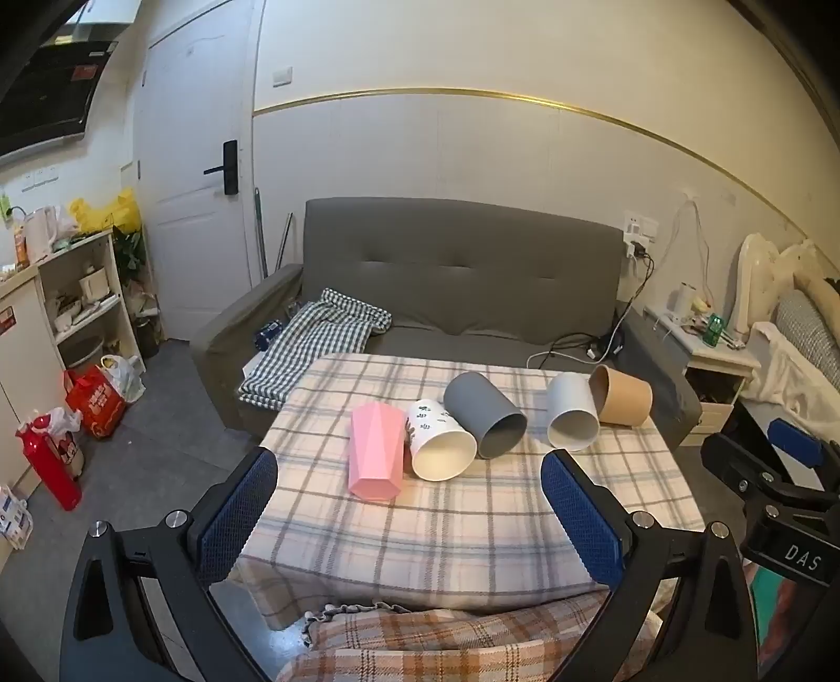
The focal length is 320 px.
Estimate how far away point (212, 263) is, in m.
1.34
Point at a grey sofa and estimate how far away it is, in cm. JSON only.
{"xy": [452, 284], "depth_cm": 105.7}
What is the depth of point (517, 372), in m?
0.54
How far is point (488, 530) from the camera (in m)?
0.29
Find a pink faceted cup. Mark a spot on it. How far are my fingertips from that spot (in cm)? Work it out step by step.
Where the fingertips would meet: at (407, 443), depth: about 13.1 cm
Pink faceted cup: at (376, 454), depth: about 31.0 cm
Forward = object depth - fingertip depth = 31.0 - 13.1 = 17.9 cm
Right of the fingertips: about -3.1 cm
Down from the fingertips: about 6.0 cm
Distance = sqrt(forward^2 + right^2 + down^2) = sqrt(17.9^2 + (-3.1)^2 + 6.0^2) = 19.1 cm
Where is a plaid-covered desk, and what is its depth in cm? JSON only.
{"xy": [447, 525], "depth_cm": 29.5}
